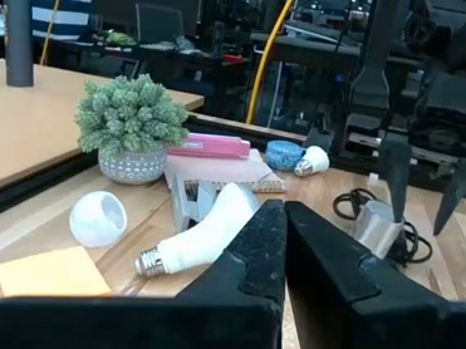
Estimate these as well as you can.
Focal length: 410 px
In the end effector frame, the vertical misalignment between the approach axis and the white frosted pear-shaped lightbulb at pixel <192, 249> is 16.4 cm down.
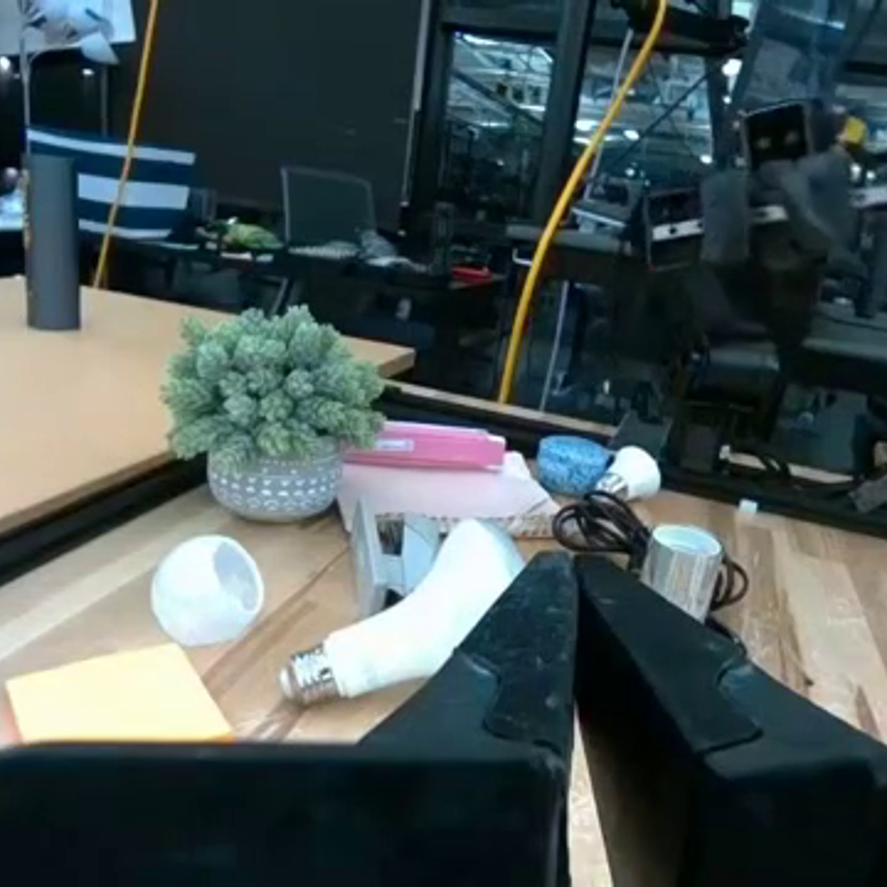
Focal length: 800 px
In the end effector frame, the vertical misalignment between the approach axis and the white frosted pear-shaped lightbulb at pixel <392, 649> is 16.4 cm down.
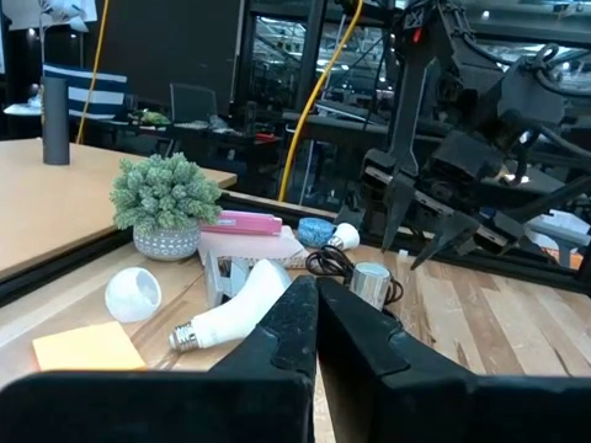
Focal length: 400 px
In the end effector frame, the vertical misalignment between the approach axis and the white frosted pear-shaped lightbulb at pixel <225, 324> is 16.4 cm down.
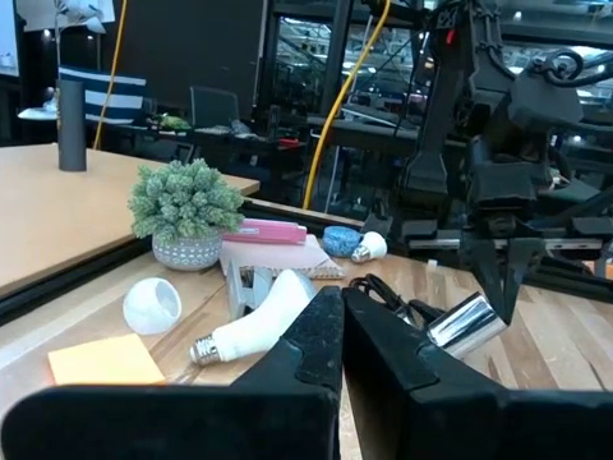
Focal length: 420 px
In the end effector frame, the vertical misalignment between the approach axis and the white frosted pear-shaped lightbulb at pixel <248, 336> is 16.4 cm down.
